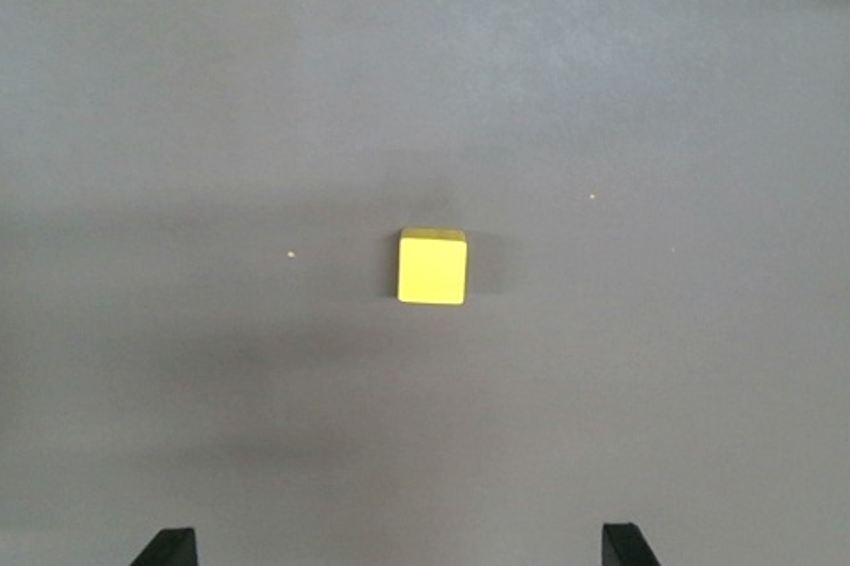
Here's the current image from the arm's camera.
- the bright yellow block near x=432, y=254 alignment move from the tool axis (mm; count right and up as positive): 4, 44
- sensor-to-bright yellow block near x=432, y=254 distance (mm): 510
